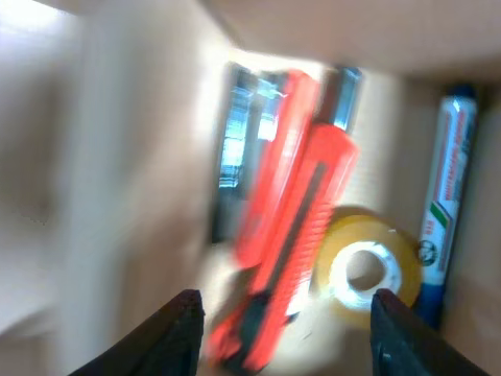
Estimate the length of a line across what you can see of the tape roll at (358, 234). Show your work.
Physical span ≈ 5.5 cm
Opposite edges: (321, 249), (416, 296)
Span in the image = √((416 - 321)² + (296 - 249)²) = 106 px
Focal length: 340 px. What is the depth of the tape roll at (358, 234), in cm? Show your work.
Depth = focal length · physical span / span in the image = 340 · 5.5 / 106 = 17.6 cm
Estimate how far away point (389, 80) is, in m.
0.182
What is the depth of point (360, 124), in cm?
18.8
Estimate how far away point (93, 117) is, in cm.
20.5
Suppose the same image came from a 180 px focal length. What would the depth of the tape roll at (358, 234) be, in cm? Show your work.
Depth = focal length · physical span / span in the image = 180 · 5.5 / 106 = 9.3 cm
